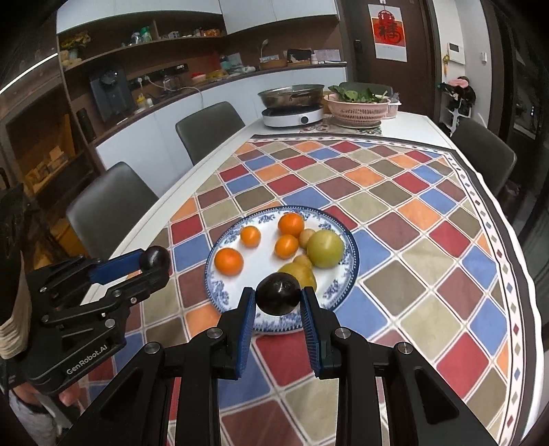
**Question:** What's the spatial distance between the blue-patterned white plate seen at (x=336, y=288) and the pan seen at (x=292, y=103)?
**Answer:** About 0.668 m apart.

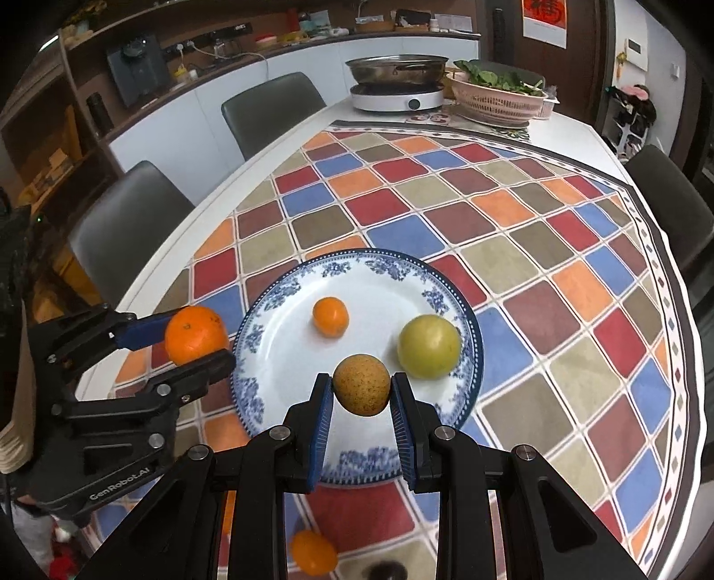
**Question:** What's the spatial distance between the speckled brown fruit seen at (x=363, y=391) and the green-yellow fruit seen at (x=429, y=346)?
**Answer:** About 0.092 m apart.

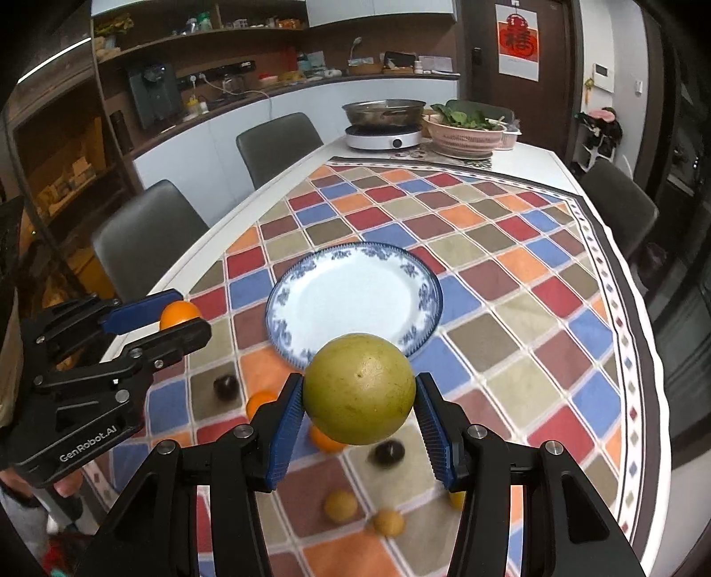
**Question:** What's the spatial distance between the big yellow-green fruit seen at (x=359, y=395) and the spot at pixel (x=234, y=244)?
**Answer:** About 0.473 m apart.

